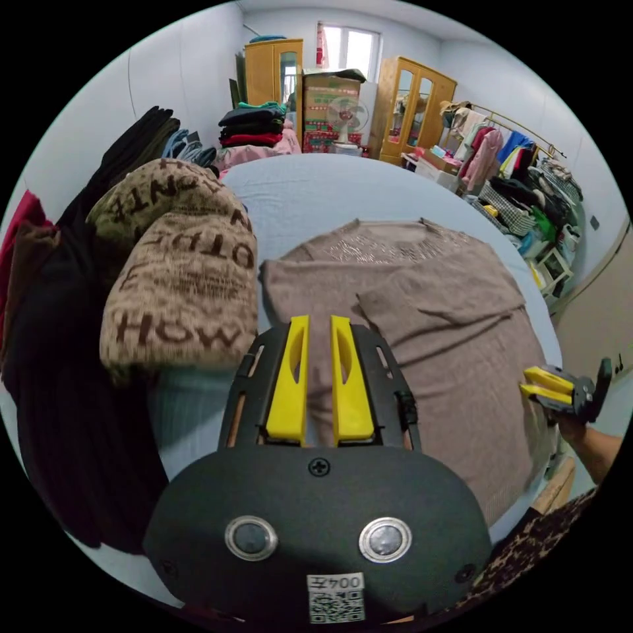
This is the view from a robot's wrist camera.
The point at (463, 417) is how far from the camera? Measure in inches. Roughly is fine.
8
What depth does the camera see the point at (434, 299) at? Measure in inches. Roughly is fine.
11
What distance is the point at (363, 221) from the camera at? Measure in inches. Roughly is fine.
14
